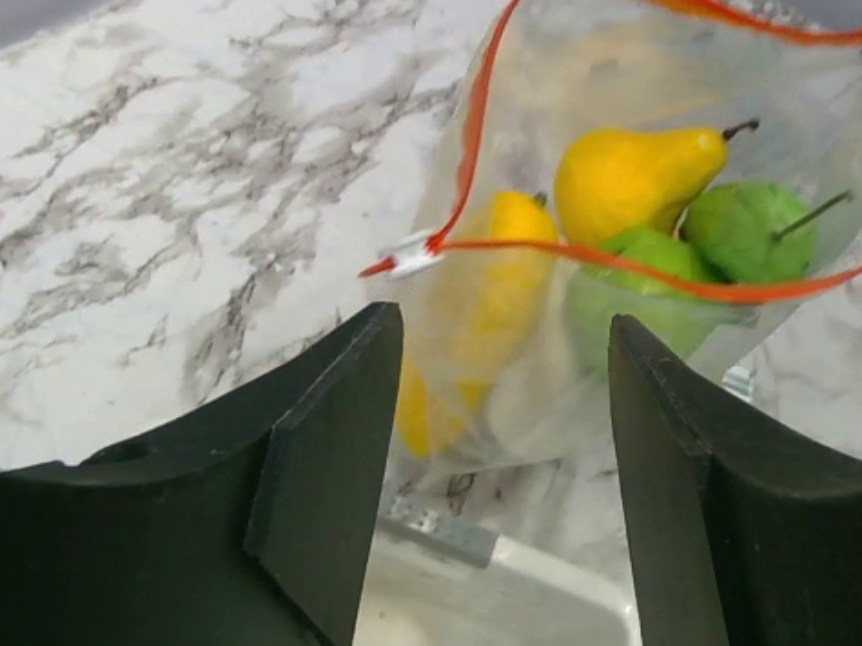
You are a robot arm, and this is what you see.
1. Is the white basket near (458,597) left or right of the gripper, and by how much?
(A) 27 mm to the right
(B) 27 mm to the left
B
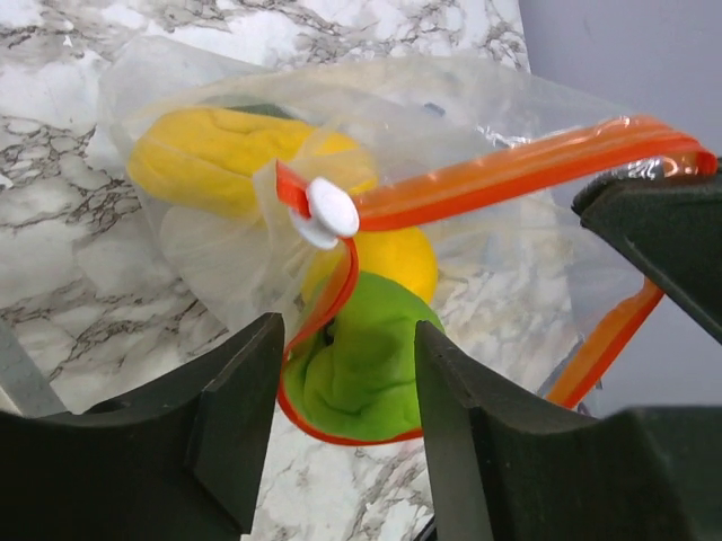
2. Is the yellow fruit near (196,160) left or right of the gripper, and by how much?
(A) 65 mm to the right
(B) 65 mm to the left
B
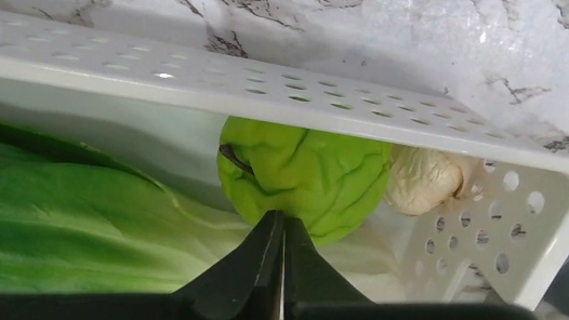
3. Is the white basket near (517,230) left or right of the gripper, and by how much?
(A) 89 mm to the right
(B) 89 mm to the left
A
